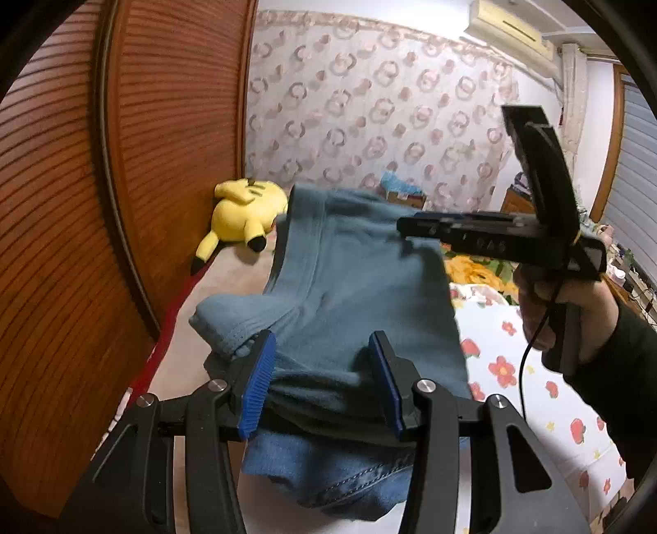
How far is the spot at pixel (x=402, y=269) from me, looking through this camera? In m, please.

roughly 0.171 m

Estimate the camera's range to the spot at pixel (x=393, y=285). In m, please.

roughly 0.163 m

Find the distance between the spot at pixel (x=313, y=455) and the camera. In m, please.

roughly 0.101 m

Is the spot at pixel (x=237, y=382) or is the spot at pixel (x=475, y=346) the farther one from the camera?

the spot at pixel (x=475, y=346)

